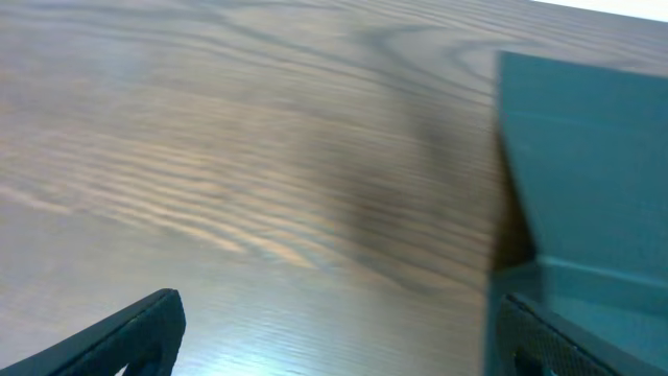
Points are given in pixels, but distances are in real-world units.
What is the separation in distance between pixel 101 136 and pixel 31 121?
7.5 centimetres

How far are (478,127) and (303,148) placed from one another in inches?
6.82

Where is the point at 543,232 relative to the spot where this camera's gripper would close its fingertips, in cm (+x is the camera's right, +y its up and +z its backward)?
(13.8, 0.5, -12.8)

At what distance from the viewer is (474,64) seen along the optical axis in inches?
14.19

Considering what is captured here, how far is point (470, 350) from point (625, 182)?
187 millimetres

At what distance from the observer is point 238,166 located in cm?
31.6

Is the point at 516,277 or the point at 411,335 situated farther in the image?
the point at 411,335

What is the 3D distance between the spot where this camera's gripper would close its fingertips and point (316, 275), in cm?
19.2

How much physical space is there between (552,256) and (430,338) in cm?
11.3

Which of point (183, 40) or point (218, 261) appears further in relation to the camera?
point (183, 40)

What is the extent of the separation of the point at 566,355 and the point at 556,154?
0.27 metres

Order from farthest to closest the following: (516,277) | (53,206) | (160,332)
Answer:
1. (53,206)
2. (516,277)
3. (160,332)

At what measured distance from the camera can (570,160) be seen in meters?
0.29

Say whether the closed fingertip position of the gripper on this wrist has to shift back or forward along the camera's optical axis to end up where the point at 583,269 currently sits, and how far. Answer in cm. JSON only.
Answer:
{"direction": "forward", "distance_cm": 11.1}

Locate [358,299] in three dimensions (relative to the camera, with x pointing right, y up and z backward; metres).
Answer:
(0.018, -0.090, -0.276)

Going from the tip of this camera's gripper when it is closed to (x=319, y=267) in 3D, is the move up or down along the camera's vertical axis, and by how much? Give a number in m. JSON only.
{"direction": "down", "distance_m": 0.033}

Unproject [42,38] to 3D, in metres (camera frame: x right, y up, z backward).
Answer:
(-0.323, 0.165, -0.368)

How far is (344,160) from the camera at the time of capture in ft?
1.05

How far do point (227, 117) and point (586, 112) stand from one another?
0.36 meters

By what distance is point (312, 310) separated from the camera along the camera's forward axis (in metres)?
0.27

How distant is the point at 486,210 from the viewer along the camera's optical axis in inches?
11.94

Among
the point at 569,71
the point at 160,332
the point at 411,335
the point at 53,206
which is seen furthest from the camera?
the point at 569,71

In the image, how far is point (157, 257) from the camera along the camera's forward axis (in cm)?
28.6

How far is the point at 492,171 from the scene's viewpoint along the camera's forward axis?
0.32 meters

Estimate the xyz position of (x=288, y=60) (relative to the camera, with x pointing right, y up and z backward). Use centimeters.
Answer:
(-5.1, 13.6, -36.0)

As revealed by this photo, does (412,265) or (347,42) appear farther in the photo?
(347,42)

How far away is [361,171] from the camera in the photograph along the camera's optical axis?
0.32 metres
